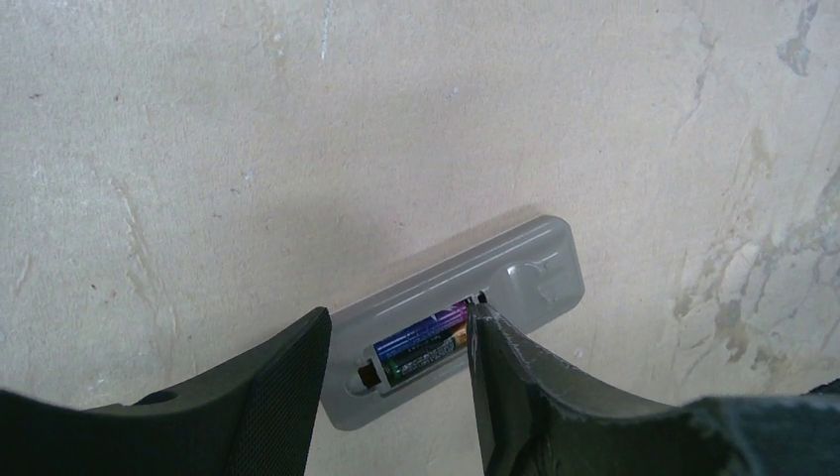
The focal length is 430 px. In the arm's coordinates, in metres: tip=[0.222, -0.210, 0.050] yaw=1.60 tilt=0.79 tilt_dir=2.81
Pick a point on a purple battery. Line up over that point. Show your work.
Purple battery: pixel (447, 317)
Going straight down, the gripper lands at: (385, 296)
Error right in the picture: about 0.025 m
Error up in the picture: about -0.011 m
Picture right, in the arm's axes = (cos(yaw), sin(yaw)) = (cos(1.60), sin(1.60)) = (-0.029, 1.000)
Picture up, in the arm's axes = (-sin(yaw), cos(yaw)) = (-1.000, -0.029)
Move = error right * picture right + error up * picture up = 0.025 * (-0.029, 1.000) + (-0.011) * (-1.000, -0.029) = (0.010, 0.025) m
Goal = tip + move = (0.222, -0.210) + (0.010, 0.025) = (0.232, -0.185) m
Distance to move = sqrt(0.010^2 + 0.025^2) = 0.027 m
Already lined up (within 0.02 m)? 0.027 >= 0.02, so no
